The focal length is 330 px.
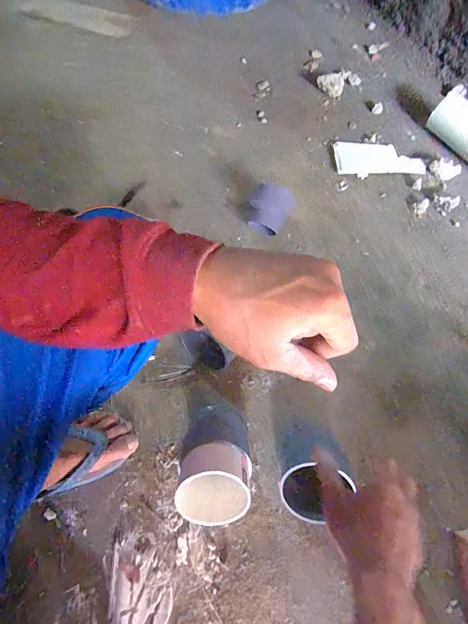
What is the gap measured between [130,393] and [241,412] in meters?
0.197

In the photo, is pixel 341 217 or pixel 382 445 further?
pixel 341 217

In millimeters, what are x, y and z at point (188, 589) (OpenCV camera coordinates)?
(-65, 394, 473)

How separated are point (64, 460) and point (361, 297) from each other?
0.588 m

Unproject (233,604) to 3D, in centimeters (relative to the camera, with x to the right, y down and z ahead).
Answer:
(-0.1, 41.1, 46.8)

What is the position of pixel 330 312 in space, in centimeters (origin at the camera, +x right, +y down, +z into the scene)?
(5.5, 0.0, 18.6)

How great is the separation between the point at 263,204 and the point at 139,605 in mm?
712

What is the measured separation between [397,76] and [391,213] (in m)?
0.641

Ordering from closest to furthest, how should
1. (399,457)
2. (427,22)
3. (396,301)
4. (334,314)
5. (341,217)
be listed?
(334,314), (399,457), (396,301), (341,217), (427,22)

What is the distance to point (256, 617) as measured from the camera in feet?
1.519

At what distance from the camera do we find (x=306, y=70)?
1.025 m

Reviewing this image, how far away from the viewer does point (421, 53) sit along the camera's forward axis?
1.030m

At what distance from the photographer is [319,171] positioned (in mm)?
815

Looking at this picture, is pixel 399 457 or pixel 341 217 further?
pixel 341 217

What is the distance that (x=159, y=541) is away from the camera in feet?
1.617

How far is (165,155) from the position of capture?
34.12 inches

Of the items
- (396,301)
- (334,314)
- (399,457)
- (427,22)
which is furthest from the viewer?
(427,22)

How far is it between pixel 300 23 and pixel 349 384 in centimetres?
134.3

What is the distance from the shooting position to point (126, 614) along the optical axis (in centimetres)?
45.4

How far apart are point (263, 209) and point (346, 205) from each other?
0.215 meters

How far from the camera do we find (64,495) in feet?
1.667

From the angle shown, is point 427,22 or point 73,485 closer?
point 73,485

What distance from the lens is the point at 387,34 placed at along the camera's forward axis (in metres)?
1.079
